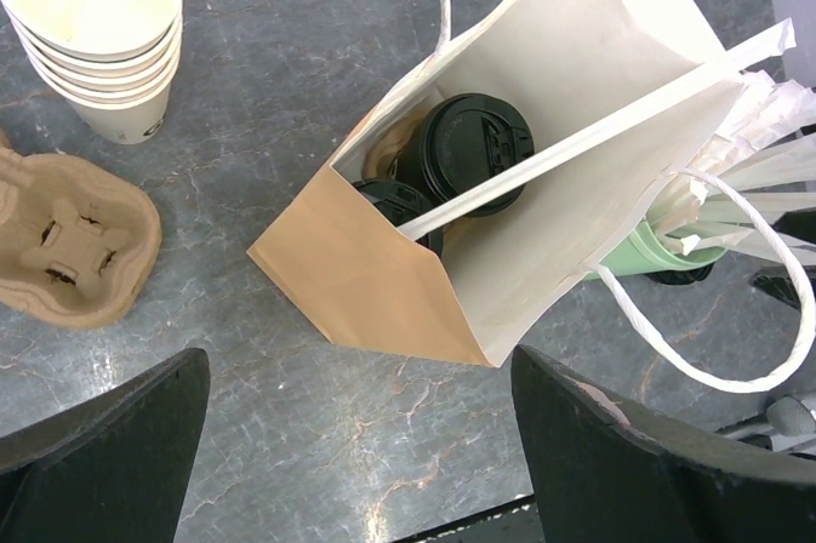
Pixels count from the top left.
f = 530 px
Operator: what's the side-to-side gap from the fingers to the bag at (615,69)
[m]
Robot: right: 0.15 meters
Operator: What is the Euclidean distance from the gripper fingertips to the brown cup carrier, in m?
Robot: 0.33 meters
Operator: how much further does the gripper need to advance to be level with the bag
[m]
Robot: 0.22 meters
